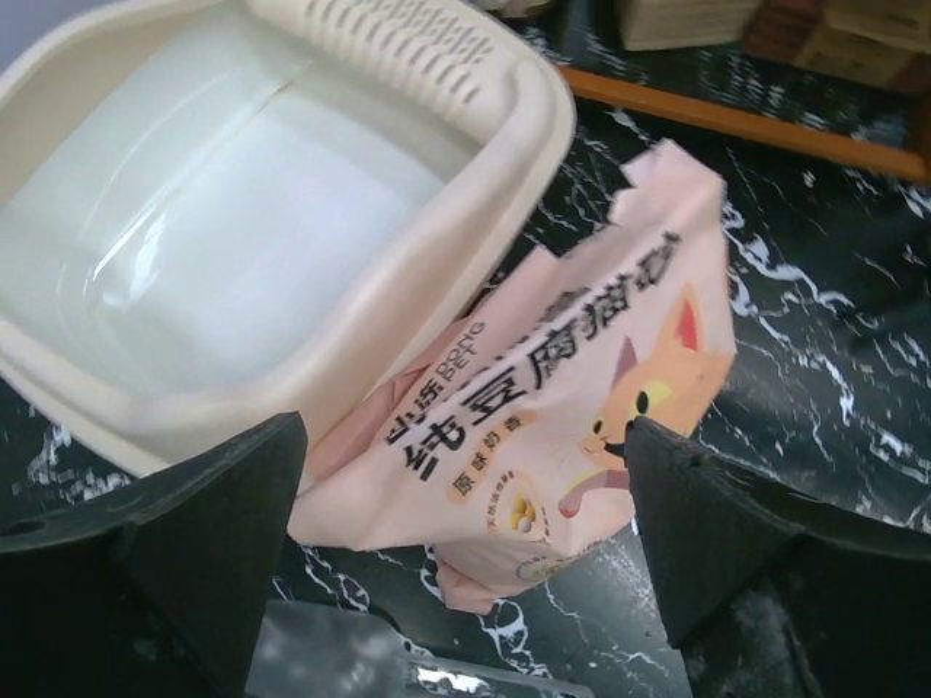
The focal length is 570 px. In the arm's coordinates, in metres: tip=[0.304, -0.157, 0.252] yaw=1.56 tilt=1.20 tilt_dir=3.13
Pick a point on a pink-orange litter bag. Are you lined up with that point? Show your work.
Pink-orange litter bag: pixel (483, 454)
Spot straight below the gripper: (460, 474)
Offset right in the picture ≈ 0.010 m
Offset up in the picture ≈ 0.009 m
Picture right, in the arm's axes = (cos(yaw), sin(yaw)) = (cos(1.56), sin(1.56)) = (0.011, 1.000)
Picture up, in the arm's axes = (-sin(yaw), cos(yaw)) = (-1.000, 0.011)
Move = offset right * picture right + offset up * picture up = 0.010 * (0.011, 1.000) + 0.009 * (-1.000, 0.011) = (-0.009, 0.010) m
Goal = tip + move = (0.304, -0.157) + (-0.009, 0.010) = (0.295, -0.147) m
Length of the move = sqrt((-0.009)^2 + 0.010^2) = 0.013 m
Lined up (within 0.02 m)? 0.013 < 0.02, so yes
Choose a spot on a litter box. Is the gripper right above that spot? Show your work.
Litter box: pixel (259, 195)
Spot straight below the gripper: (460, 474)
Offset right in the picture ≈ -0.159 m
Offset up in the picture ≈ 0.227 m
Picture right, in the arm's axes = (cos(yaw), sin(yaw)) = (cos(1.56), sin(1.56)) = (0.011, 1.000)
Picture up, in the arm's axes = (-sin(yaw), cos(yaw)) = (-1.000, 0.011)
Move = offset right * picture right + offset up * picture up = -0.159 * (0.011, 1.000) + 0.227 * (-1.000, 0.011) = (-0.229, -0.157) m
Goal = tip + move = (0.304, -0.157) + (-0.229, -0.157) = (0.075, -0.314) m
Length of the move = sqrt((-0.229)^2 + (-0.157)^2) = 0.278 m
Lined up (within 0.02 m)? 0.278 >= 0.02, so no
